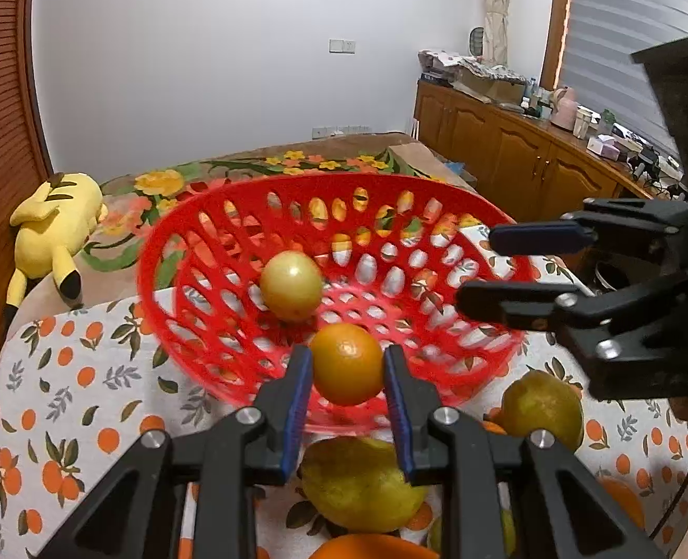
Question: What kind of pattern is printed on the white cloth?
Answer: It is printed with orange fruits and leafy sprigs.

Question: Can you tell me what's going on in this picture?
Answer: A black gripper holds an orange fruit by a red basket on a cloth-covered surface, with more fruit nearby, a yellow plush toy to the left and wooden cabinets in the background.

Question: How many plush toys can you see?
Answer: Just one

Question: Could you check if the surface at (598, 105) is closer to the camera than 20 inches?
Answer: No.

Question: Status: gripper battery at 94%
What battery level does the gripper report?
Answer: 94%

